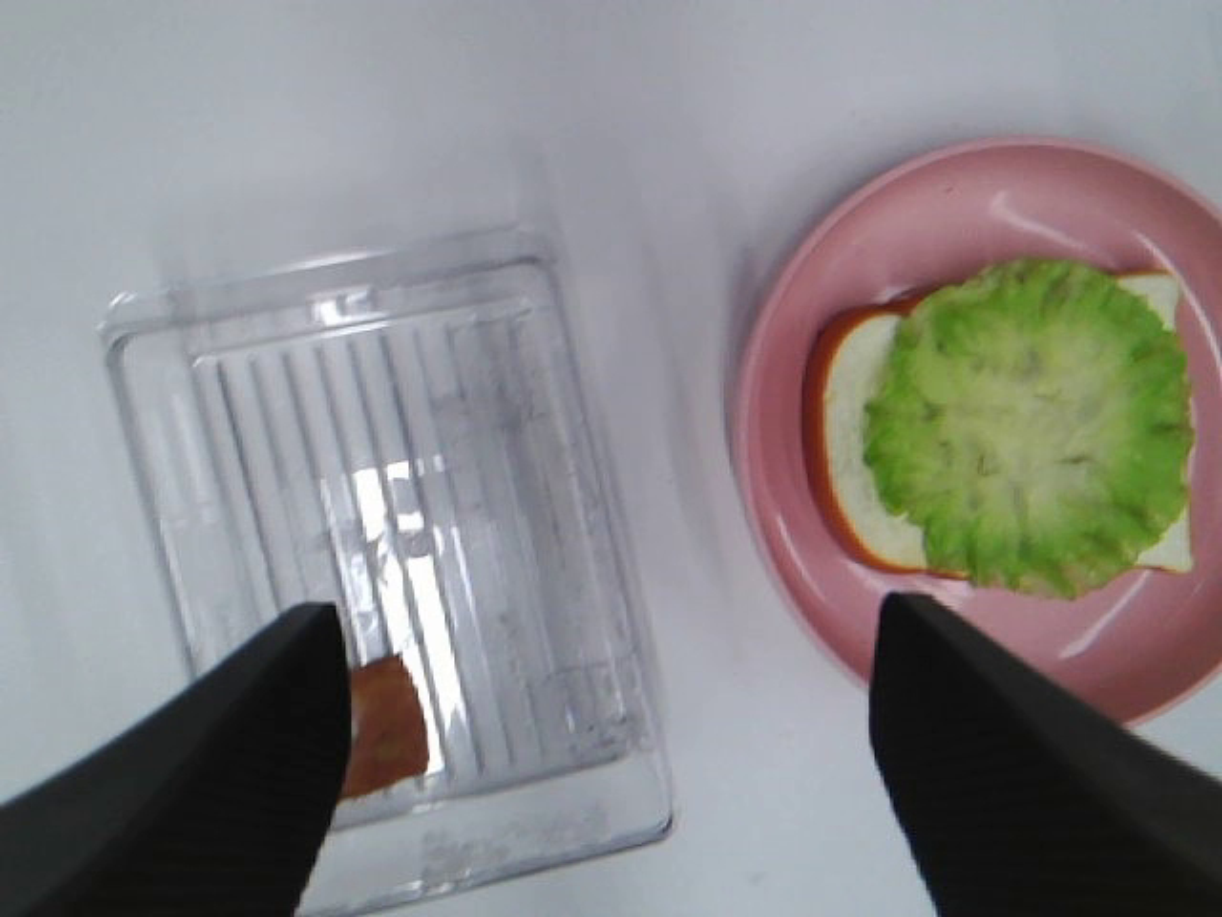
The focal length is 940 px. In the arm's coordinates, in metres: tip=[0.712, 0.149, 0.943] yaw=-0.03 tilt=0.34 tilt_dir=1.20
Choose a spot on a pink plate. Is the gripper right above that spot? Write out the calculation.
Pink plate: pixel (1135, 644)
Spot straight below the gripper: (524, 479)
Offset right in the image ≈ 0.223 m
Offset up in the image ≈ -0.056 m
Image right, in the arm's axes = (cos(yaw), sin(yaw)) = (cos(-0.03), sin(-0.03)) = (1.000, -0.030)
Image up, in the arm's axes = (-sin(yaw), cos(yaw)) = (0.030, 1.000)
Move = offset right × image right + offset up × image up = 0.223 × (1.000, -0.030) + (-0.056) × (0.030, 1.000) = (0.221, -0.063) m
Target = tip + move = (0.712, 0.149) + (0.221, -0.063) = (0.933, 0.086) m
Length of the move = √(0.221² + (-0.063)²) = 0.230 m
Lined up (within 0.02 m)? 0.230 ≥ 0.02, so no
